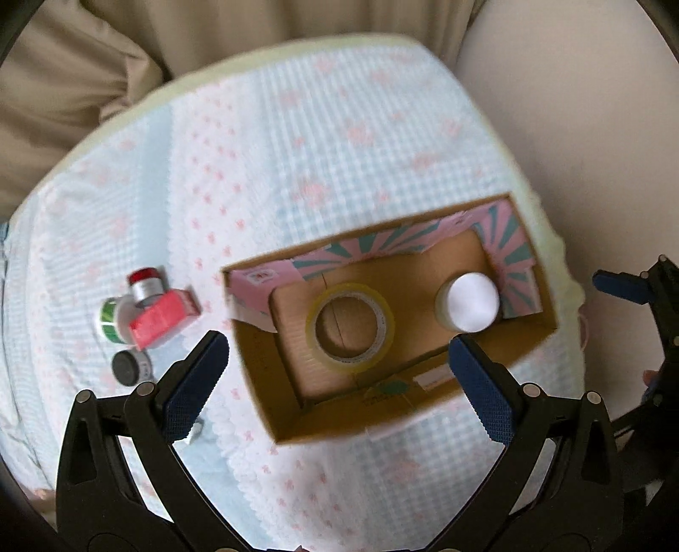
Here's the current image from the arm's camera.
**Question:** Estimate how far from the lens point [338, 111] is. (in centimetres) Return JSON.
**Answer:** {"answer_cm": 38.8}

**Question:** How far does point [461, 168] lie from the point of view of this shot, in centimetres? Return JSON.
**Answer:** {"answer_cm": 35.0}

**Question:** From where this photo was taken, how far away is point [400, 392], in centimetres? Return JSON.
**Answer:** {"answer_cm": 23.2}

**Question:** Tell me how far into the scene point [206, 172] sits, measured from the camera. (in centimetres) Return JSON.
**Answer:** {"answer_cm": 37.2}

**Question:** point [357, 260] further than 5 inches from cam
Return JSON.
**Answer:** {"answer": true}

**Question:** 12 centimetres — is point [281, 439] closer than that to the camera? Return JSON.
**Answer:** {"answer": false}

